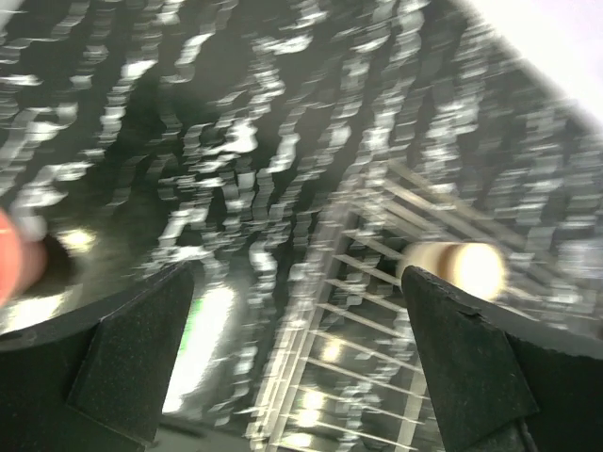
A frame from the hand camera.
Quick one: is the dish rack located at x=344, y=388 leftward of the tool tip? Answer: no
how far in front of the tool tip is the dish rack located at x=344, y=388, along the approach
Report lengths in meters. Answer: 0.057
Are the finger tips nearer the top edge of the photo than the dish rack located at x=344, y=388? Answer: yes
